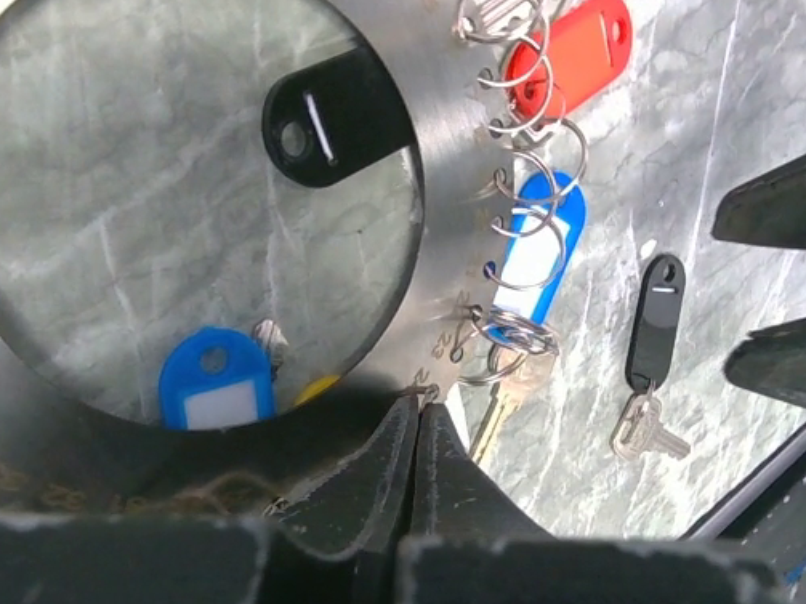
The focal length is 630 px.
Q: Would a gripper nudging the silver key at <640, 433> straight to the image's closest side edge push it left or right?
A: right
Q: To bring the red-headed key at <590, 39> to the middle of the view, should the viewport pan right or left?
A: right
Q: If the gripper was sweeping rightward in the camera view to line up with the red-headed key at <590, 39> and stopped now, which describes its error, overshot or stopped short?
A: stopped short
